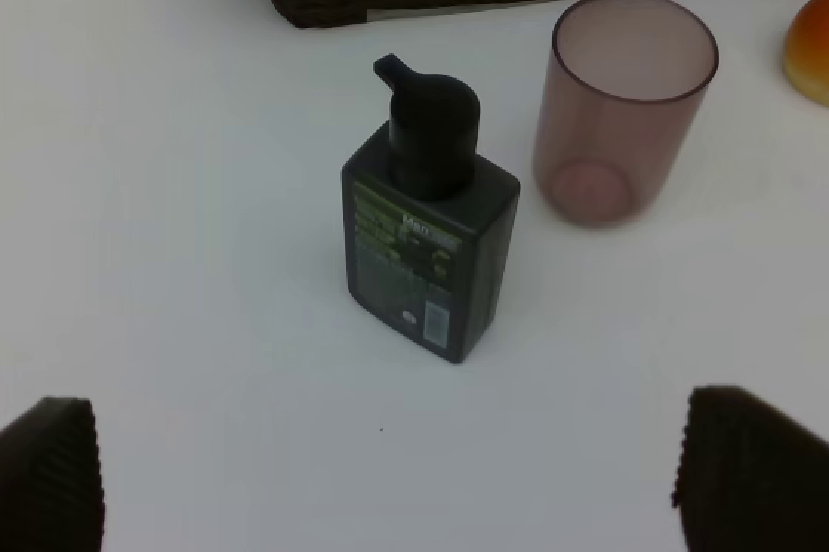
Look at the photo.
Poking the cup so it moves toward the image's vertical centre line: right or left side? Right
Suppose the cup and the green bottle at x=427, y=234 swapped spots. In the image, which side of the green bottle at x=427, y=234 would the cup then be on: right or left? Left
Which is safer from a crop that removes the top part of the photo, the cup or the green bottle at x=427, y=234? The green bottle
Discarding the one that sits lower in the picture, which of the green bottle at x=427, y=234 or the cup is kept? The cup
